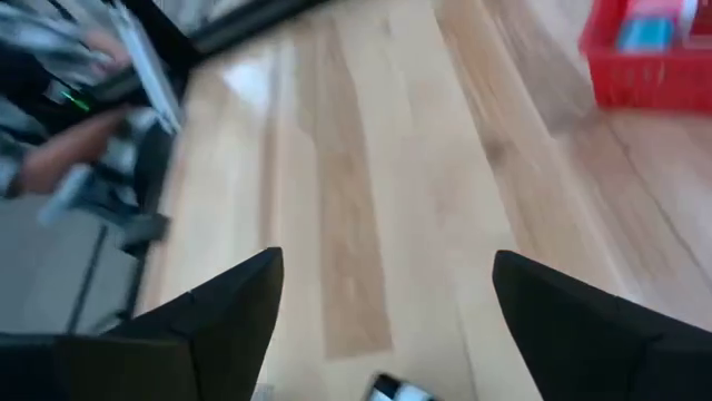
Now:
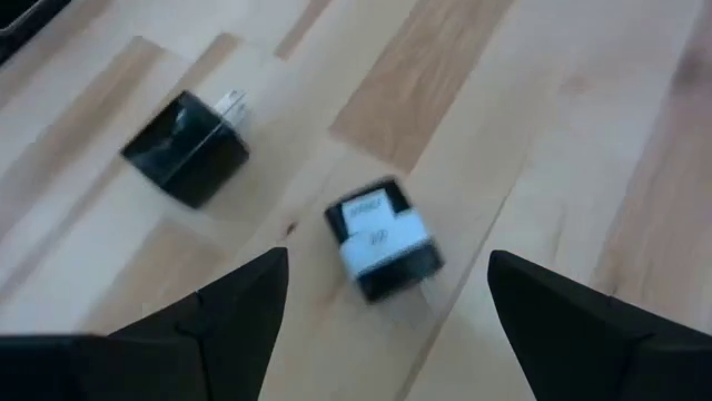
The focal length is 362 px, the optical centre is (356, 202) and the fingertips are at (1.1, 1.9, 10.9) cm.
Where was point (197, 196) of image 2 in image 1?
out of view
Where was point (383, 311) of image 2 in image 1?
out of view
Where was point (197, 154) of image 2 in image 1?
out of view
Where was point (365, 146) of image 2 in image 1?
[355, 352]
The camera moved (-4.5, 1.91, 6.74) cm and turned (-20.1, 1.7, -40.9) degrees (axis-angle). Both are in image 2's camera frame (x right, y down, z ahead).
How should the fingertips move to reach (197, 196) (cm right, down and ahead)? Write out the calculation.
Match in image 1: out of view, so can't triangulate
Estimated depth ≈ 15.8 cm
Right of the camera = (x - centre x) · depth / focal length = (197 - 356) · 15.8 / 362 = -6.9 cm
Down from the camera = (y - centre y) · depth / focal length = (196 - 202) · 15.8 / 362 = -0.3 cm
From the fingertips = (right, down, depth) - fingertips = (-6.9, -0.3, 15.8) - (1.1, 1.9, 10.9) = (-8.0, -2.2, 4.9) cm
Is that point where the fingertips would close? no
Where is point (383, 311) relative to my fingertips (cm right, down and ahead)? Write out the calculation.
Match in image 1: out of view, so can't triangulate
Estimated depth ≈ 15.0 cm
Right of the camera = (x - centre x) · depth / focal length = (383 - 356) · 15.0 / 362 = 1.1 cm
Down from the camera = (y - centre y) · depth / focal length = (311 - 202) · 15.0 / 362 = 4.5 cm
From the fingertips = (right, down, depth) - fingertips = (1.1, 4.5, 15.0) - (1.1, 1.9, 10.9) = (0.0, 2.6, 4.1) cm
Is that point where the fingertips would close? no
